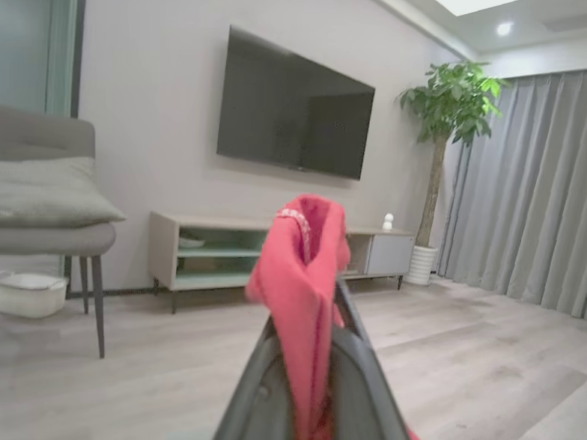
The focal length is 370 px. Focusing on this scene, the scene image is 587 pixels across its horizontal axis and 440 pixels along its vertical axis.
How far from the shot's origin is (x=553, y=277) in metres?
2.992

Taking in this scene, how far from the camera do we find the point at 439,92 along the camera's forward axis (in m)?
3.025

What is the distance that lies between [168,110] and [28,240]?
1098mm

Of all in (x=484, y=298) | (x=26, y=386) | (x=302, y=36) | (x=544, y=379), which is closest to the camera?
(x=26, y=386)

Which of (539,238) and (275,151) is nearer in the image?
(275,151)

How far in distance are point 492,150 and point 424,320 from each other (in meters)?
2.089

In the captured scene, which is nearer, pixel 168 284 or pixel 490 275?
pixel 168 284

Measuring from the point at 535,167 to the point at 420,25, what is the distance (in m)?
1.576

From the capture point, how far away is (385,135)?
311.2cm

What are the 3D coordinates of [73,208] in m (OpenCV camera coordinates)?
(-0.796, -0.040, 1.375)

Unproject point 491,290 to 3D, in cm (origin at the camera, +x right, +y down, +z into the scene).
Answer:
(189.1, 67.4, 339.1)

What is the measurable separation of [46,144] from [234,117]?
97.6 centimetres

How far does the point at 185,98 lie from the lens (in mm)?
2158

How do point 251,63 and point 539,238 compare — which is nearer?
point 251,63

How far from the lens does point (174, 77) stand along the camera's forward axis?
2.107 meters

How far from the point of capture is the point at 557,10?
9.026 ft

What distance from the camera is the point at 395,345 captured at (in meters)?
1.848

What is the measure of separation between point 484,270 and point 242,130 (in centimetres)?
266.3

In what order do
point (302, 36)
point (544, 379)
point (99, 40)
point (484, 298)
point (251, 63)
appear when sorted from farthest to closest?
point (484, 298) > point (302, 36) > point (251, 63) > point (99, 40) > point (544, 379)

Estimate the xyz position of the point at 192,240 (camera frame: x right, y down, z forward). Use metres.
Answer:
(-0.556, 0.116, 2.054)

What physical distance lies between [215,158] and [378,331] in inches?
55.31

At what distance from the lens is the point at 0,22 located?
101.67 inches

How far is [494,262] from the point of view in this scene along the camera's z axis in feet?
11.148
